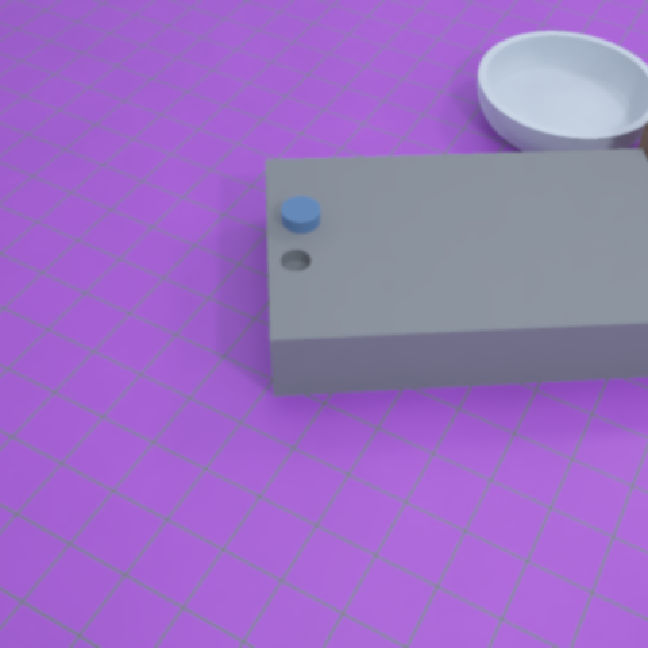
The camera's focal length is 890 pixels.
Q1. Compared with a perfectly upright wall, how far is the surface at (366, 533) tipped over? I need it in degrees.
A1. 90

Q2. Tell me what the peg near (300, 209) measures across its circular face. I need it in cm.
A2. 1.8

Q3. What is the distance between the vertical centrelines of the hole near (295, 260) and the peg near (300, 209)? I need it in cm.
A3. 2.7

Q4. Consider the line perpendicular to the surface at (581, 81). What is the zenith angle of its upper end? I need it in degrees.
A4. 0

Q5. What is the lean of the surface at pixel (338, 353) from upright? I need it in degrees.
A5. 0

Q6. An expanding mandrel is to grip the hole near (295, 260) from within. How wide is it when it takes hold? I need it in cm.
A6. 1.4

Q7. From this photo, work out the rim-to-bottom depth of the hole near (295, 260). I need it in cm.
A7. 0.7

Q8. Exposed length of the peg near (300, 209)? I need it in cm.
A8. 0.7

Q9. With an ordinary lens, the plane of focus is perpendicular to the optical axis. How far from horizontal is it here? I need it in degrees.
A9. 40

